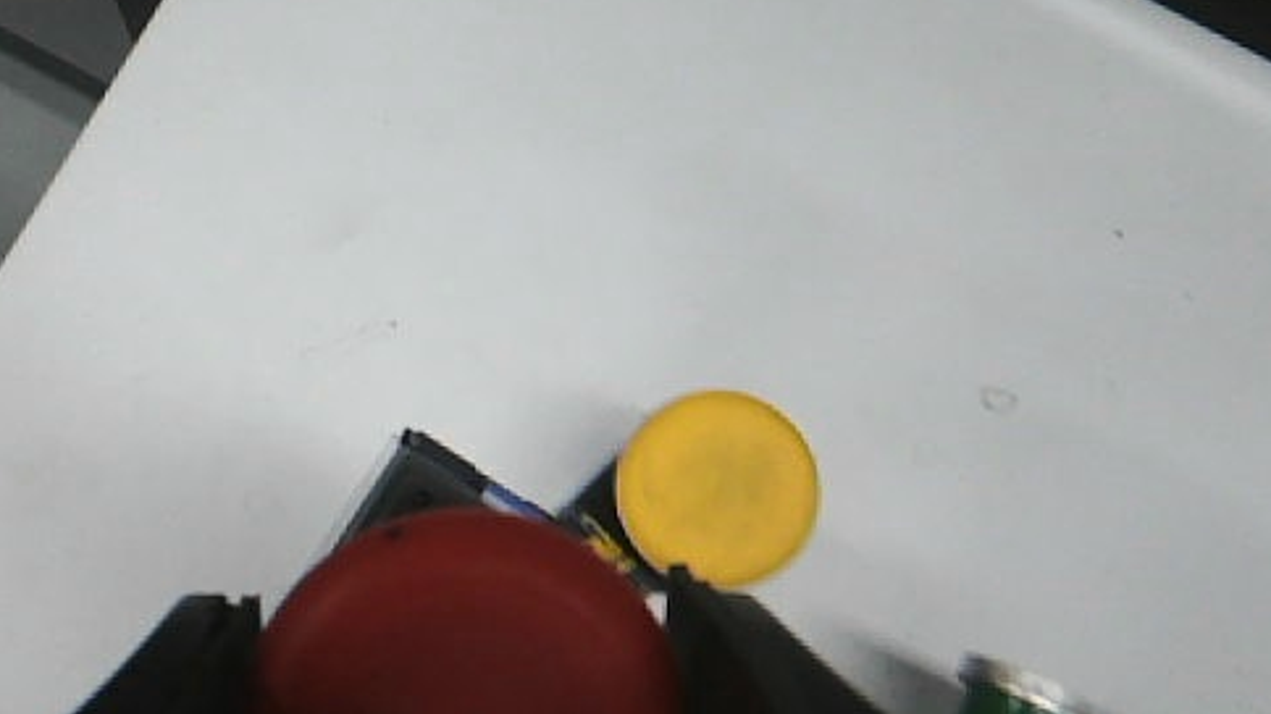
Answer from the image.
need width of the yellow button at pixel (720, 489)
Answer:
3.6 cm
Where along the depth axis is the red button at pixel (468, 699), counting from the camera?
Answer:
10.9 cm
